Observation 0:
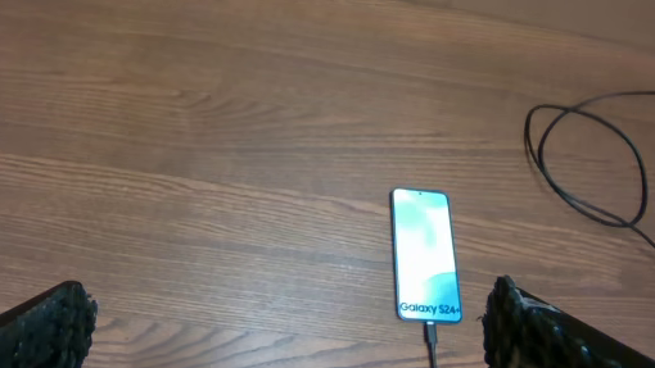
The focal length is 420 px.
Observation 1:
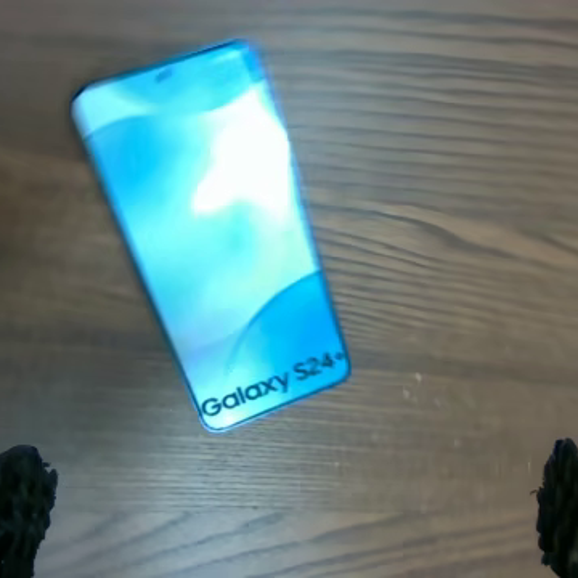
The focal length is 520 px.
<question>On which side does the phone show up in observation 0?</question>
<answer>right</answer>
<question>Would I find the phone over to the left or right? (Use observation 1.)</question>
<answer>left</answer>
